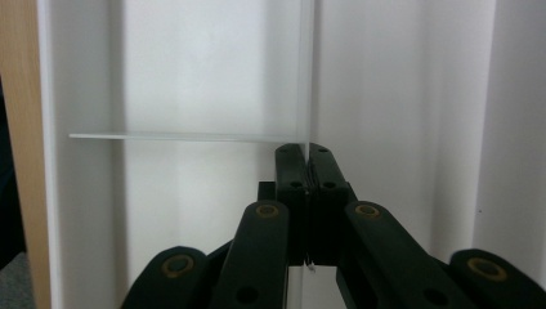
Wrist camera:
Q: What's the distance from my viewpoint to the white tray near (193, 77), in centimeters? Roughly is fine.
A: 17 centimeters
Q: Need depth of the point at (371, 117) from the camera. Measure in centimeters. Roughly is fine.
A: 18 centimeters
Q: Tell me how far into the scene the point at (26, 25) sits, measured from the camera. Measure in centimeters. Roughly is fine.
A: 22 centimeters
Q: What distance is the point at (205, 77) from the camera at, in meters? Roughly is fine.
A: 0.17 meters
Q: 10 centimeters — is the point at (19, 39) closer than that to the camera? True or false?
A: False
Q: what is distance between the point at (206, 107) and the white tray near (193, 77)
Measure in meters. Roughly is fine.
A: 0.02 meters
